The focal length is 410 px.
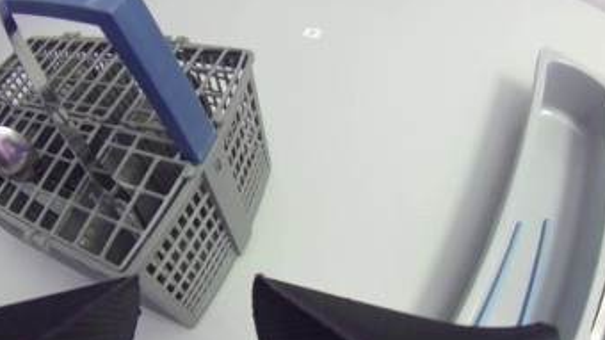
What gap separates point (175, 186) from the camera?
17.8 centimetres

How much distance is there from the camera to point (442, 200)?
303 millimetres

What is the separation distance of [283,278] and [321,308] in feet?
0.63

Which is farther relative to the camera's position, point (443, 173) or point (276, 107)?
point (276, 107)

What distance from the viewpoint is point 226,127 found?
206 millimetres

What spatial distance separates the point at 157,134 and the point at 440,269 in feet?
0.69

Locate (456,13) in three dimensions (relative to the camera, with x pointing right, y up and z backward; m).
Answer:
(0.192, 0.181, -0.434)

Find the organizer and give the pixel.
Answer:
[573,93]

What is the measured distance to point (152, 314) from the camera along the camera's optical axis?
10.36 inches

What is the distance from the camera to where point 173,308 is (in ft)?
0.70

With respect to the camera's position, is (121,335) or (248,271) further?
(248,271)

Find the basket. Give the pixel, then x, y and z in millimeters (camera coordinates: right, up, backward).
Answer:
[114,178], at (-91, -4, -181)

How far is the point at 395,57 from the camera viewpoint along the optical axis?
39.5cm

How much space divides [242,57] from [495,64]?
292 mm

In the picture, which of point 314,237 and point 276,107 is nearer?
point 314,237

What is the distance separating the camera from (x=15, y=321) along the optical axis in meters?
0.06

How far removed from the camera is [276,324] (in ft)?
0.36

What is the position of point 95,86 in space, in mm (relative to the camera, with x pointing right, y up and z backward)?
(-127, 54, -225)

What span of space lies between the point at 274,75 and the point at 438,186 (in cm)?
18.8
